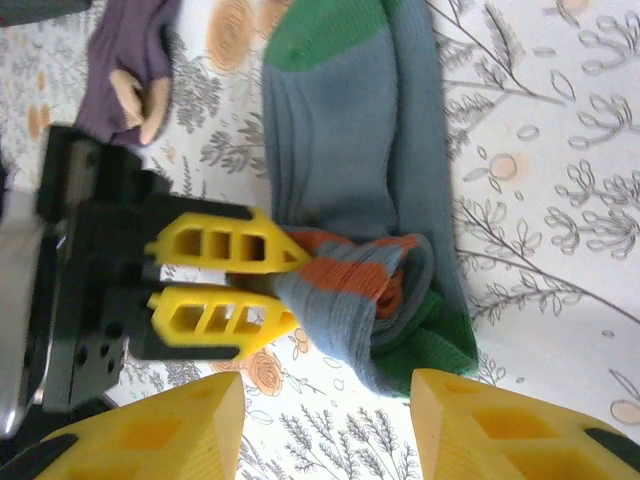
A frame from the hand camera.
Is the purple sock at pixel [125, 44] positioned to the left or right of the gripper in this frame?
Left
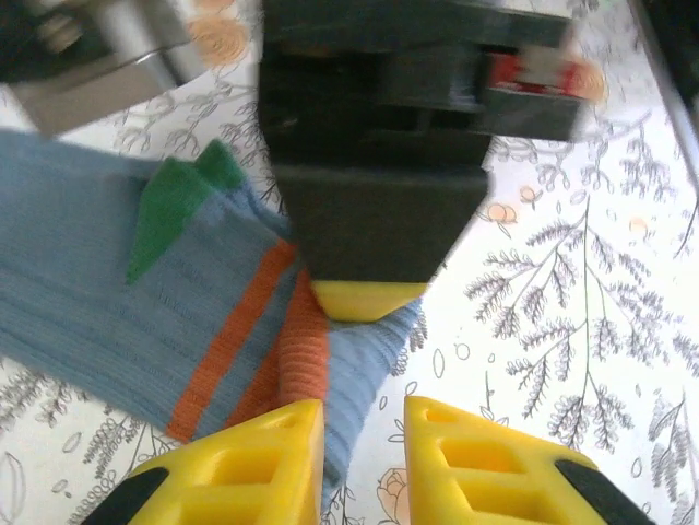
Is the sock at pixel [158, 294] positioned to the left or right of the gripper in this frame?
Left
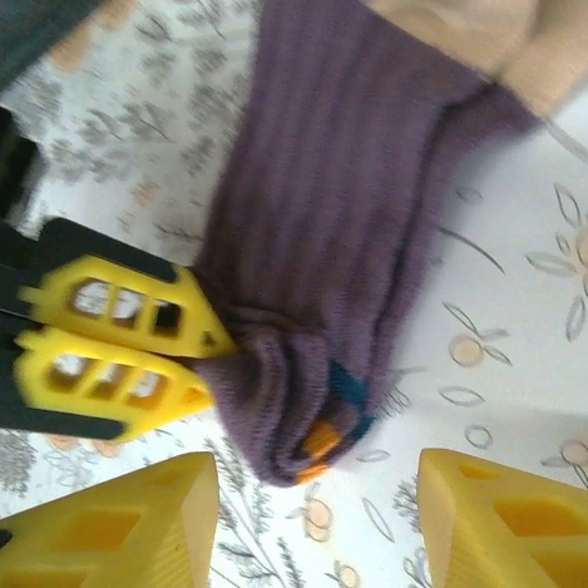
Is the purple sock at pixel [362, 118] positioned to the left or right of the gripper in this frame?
Right
